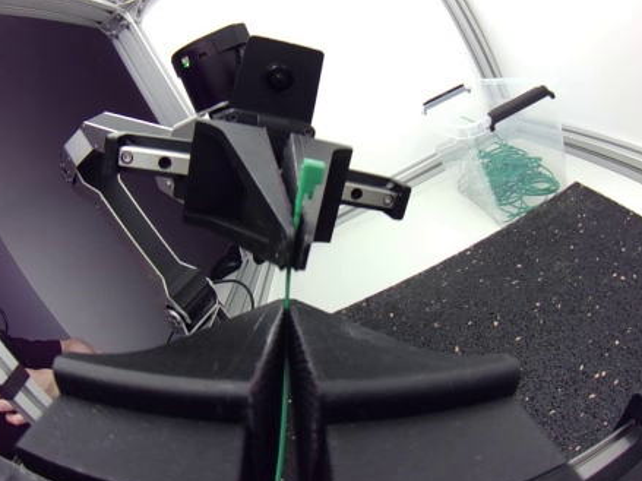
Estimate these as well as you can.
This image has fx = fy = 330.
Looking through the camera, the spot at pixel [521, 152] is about 41.1 cm away.
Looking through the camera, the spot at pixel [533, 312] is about 29.5 cm away.
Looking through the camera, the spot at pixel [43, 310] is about 106.6 cm away.
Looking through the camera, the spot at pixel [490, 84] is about 52.7 cm away.
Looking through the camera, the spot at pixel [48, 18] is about 39.1 cm away.
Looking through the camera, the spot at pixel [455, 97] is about 59.6 cm away.
